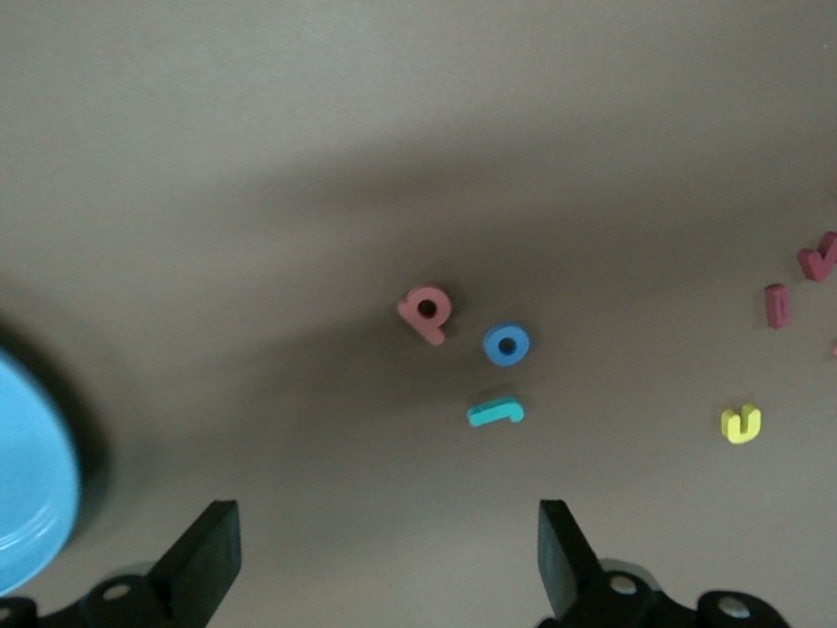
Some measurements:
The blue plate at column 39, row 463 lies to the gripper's left.
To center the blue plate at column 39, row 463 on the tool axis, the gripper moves 201 mm left and 27 mm down.
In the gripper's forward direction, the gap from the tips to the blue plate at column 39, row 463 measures 110 mm.
